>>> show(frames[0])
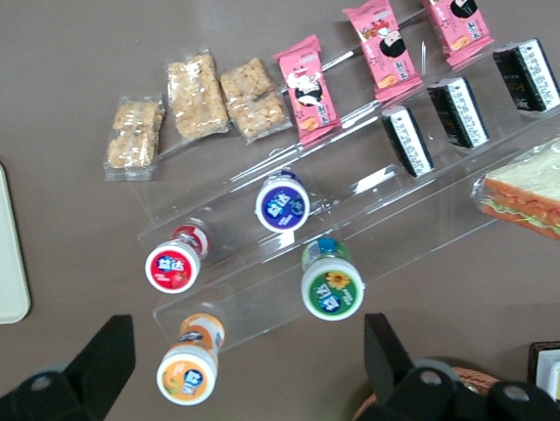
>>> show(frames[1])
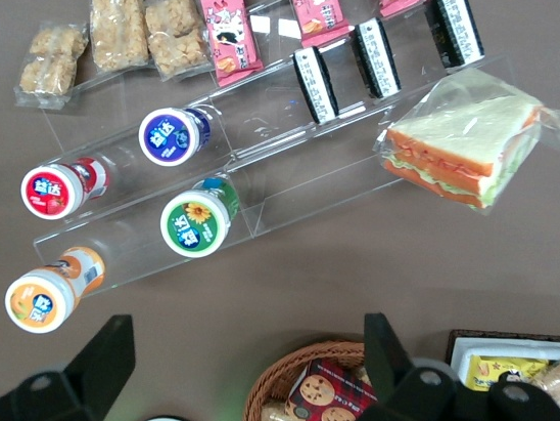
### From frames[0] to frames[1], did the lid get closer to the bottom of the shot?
no

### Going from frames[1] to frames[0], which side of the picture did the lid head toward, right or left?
right

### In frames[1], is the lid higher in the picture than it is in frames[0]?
yes

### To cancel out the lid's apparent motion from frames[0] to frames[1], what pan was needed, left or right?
left

